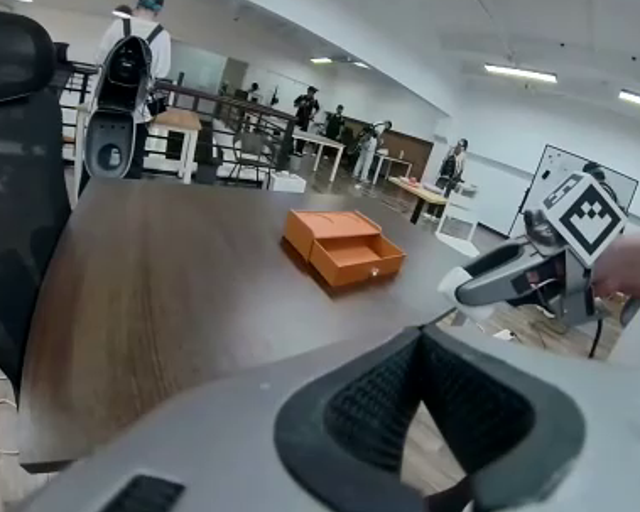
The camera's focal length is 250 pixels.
Q1. What distance separates the box at x=345, y=249 from the camera? Measure in m. Return JSON.
A1. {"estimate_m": 0.76}

Q2. Is the spot at pixel x=502, y=320 less than 1 meter away from where the picture was taken? Return JSON.
A2. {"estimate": false}

Q3. Give me the range from the camera to the spot at pixel x=583, y=252. Measure in m. Return JSON.
A3. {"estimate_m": 0.15}

Q4. Please tell me whether the spot at pixel x=417, y=65 or the spot at pixel x=186, y=83 is farther from the camera. Return JSON.
A4. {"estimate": "spot at pixel x=186, y=83"}

